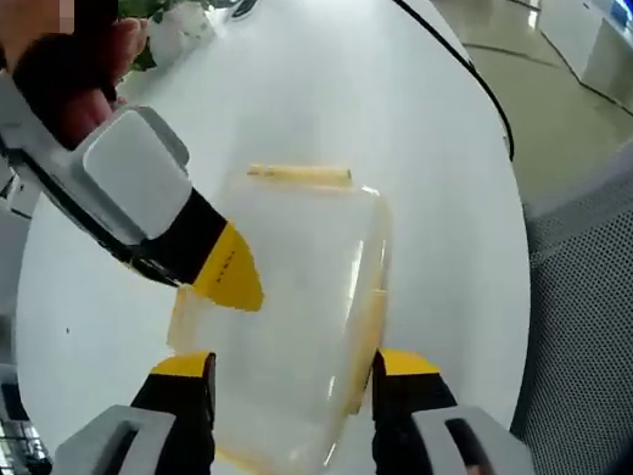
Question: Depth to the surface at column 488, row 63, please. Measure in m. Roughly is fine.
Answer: I'd say 1.08 metres.

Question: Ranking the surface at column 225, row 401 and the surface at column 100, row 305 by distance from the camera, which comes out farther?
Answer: The surface at column 100, row 305 is farther.

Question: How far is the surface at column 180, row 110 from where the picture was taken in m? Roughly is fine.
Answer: It's roughly 0.33 metres from the lens.

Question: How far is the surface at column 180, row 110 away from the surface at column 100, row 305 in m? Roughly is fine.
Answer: 0.32 metres or so.

